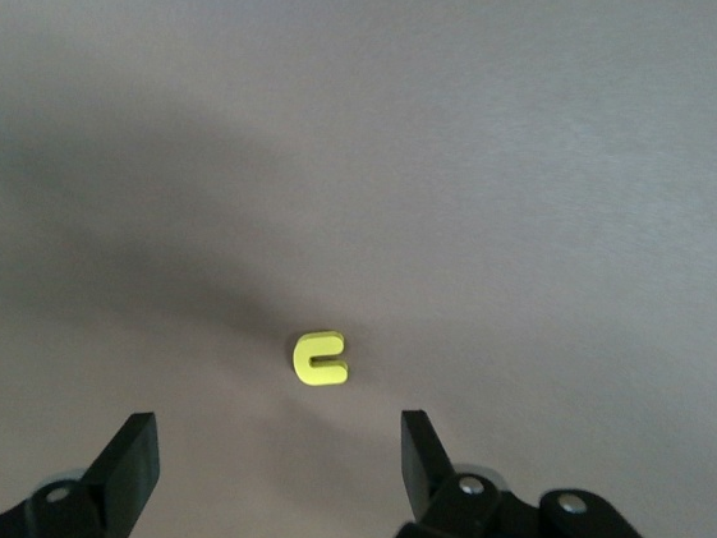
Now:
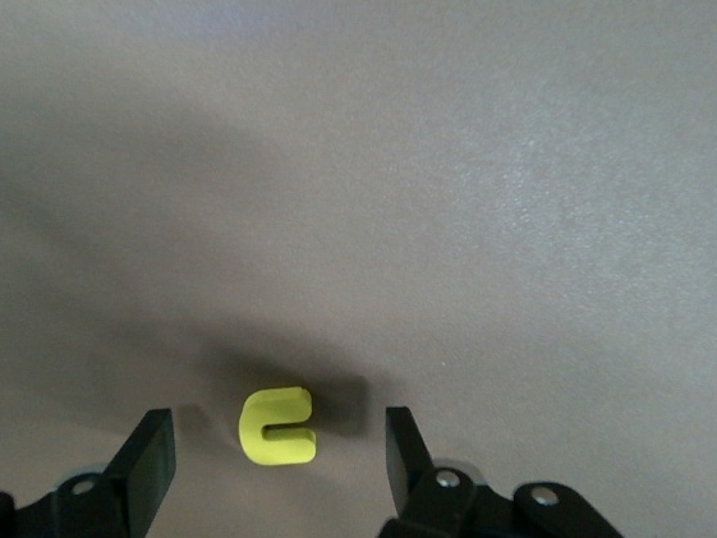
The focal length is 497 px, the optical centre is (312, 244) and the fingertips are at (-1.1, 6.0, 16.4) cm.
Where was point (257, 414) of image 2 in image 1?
[306, 349]
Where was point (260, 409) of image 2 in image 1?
[308, 345]
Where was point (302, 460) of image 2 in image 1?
[337, 381]
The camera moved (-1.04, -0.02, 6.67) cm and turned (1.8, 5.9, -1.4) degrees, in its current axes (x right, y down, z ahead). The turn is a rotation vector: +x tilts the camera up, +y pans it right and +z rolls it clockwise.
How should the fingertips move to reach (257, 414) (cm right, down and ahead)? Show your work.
In image 1: (306, 349)
Lens distortion: small
Without the rotation = (306, 349) rotated by (-1.8, -5.9, 1.4) degrees = (252, 365)
Parallax in y = 365 - 414 = -49 px
Pixels from centre = 365 - 244 = 121 px
Depth = (focal length · move down - pixels from centre · move ahead) / parallax = (497 · (-0.02) - 121 · 6.67) / (-49) = (-9.94 - 807.07) / (-49) = -817.01 / (-49) = 16.7 cm
Right of the camera = (x - centre x) · depth / focal length = (257 - 312) · 16.7 / 497 = -1.8 cm
Down from the camera = (y - centre y) · depth / focal length = (414 - 244) · 16.7 / 497 = 5.7 cm
From the fingertips = (right, down, depth) - fingertips = (-1.8, 5.7, 16.7) - (-1.1, 6.0, 16.4) = (-0.7, -0.3, 0.3) cm
Between the fingers? yes
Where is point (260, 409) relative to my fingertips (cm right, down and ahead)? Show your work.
In image 1: (308, 345)
Lens distortion: small
Without the rotation = (308, 345) rotated by (-1.8, -5.9, 1.4) degrees = (254, 361)
Parallax in y = 361 - 409 = -48 px
Pixels from centre = 361 - 244 = 117 px
Depth = (focal length · move down - pixels from centre · move ahead) / parallax = (497 · (-0.02) - 117 · 6.67) / (-48) = (-9.94 - 780.39) / (-48) = -790.33 / (-48) = 16.5 cm
Right of the camera = (x - centre x) · depth / focal length = (260 - 312) · 16.5 / 497 = -1.7 cm
Down from the camera = (y - centre y) · depth / focal length = (409 - 244) · 16.5 / 497 = 5.5 cm
From the fingertips = (right, down, depth) - fingertips = (-1.7, 5.5, 16.5) - (-1.1, 6.0, 16.4) = (-0.6, -0.5, 0.1) cm
Between the fingers? yes
